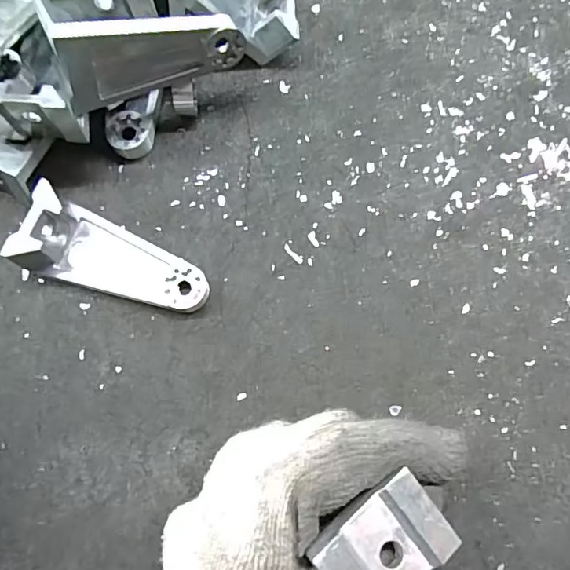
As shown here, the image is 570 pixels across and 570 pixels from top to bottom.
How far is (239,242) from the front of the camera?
28.5 cm

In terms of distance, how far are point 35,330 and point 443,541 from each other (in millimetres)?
222

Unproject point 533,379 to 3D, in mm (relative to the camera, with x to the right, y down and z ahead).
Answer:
(132, 50, 266)

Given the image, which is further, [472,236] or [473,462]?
[472,236]

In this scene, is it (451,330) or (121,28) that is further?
(451,330)

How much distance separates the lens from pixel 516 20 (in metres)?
0.32

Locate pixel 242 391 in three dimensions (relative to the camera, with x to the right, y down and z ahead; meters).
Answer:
(-0.022, 0.056, 0.264)

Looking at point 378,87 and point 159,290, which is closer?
point 159,290

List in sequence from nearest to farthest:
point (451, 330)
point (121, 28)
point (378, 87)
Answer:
1. point (121, 28)
2. point (451, 330)
3. point (378, 87)

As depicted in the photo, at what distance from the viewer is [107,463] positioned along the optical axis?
0.26 m

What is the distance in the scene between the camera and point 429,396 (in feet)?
0.87

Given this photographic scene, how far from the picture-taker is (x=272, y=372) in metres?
0.27

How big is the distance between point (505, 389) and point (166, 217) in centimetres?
20.7

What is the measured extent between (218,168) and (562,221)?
0.20 meters

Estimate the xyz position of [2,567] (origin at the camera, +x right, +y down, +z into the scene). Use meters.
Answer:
(-0.136, 0.136, 0.242)

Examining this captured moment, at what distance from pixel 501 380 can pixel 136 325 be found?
0.20 metres

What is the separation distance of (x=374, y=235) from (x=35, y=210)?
178 millimetres

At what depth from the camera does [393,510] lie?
6.65 inches

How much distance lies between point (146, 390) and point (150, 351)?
0.02m

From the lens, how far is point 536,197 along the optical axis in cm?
29.3

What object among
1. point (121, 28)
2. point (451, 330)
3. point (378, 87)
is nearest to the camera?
point (121, 28)

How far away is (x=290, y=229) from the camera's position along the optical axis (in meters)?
0.29

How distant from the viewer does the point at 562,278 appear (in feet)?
0.92
